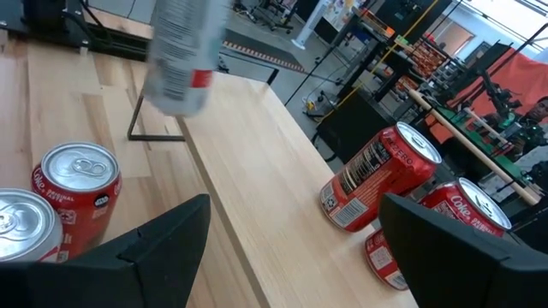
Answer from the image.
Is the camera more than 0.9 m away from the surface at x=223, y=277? No
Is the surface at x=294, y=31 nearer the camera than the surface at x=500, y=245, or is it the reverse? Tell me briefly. The surface at x=500, y=245 sits closer.
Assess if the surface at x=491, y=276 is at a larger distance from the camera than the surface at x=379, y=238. No
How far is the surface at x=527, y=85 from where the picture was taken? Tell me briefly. It's about 3.214 m away.
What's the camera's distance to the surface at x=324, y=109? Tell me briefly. The depth is 3.084 m.
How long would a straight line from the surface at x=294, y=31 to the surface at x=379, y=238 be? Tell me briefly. I get 4.893 m.
